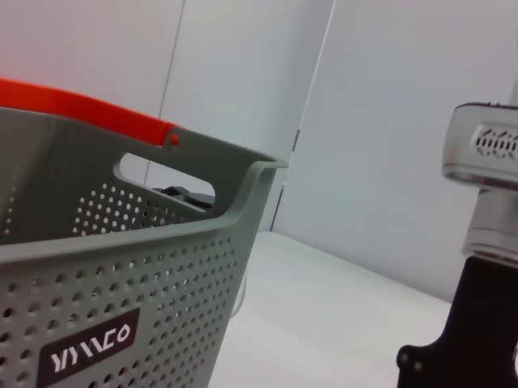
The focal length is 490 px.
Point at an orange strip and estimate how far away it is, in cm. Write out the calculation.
Position in the image: (24, 96)
Edge pixels: (81, 120), (87, 97)
Size in the image = sqrt((87 - 81)^2 + (120 - 97)^2) = 24 px
Actual size ≈ 2.3 cm
Distance = focal length * actual size / size in the image = 490 * 2.3 / 24 = 47.0 cm
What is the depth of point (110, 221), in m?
0.461
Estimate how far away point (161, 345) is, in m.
0.284
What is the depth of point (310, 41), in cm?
87.5
